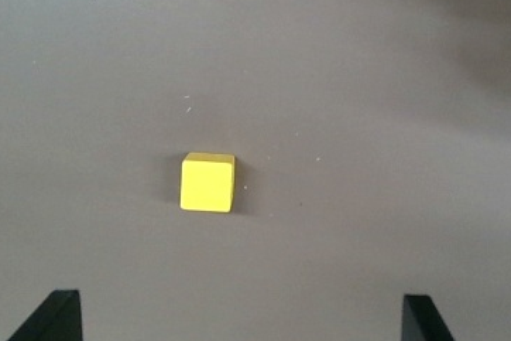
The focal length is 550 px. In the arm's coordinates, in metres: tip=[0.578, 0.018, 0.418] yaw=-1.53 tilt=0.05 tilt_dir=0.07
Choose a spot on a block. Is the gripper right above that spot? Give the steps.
Block: pixel (206, 183)
Where the gripper would land: (269, 140)
Gap right in the image ≈ -0.061 m
Gap up in the image ≈ -0.036 m
Image right, in the arm's axes = (cos(yaw), sin(yaw)) = (cos(-1.53), sin(-1.53)) = (0.041, -0.999)
Image up, in the arm's axes = (-sin(yaw), cos(yaw)) = (0.999, 0.041)
Move = gap right × image right + gap up × image up = -0.061 × (0.041, -0.999) + (-0.036) × (0.999, 0.041) = (-0.038, 0.059) m
Target = tip + move = (0.578, 0.018) + (-0.038, 0.059) = (0.540, 0.077) m
Distance to move = √((-0.038)² + 0.059²) = 0.070 m
Lined up (within 0.02 m)? 0.070 ≥ 0.02, so no
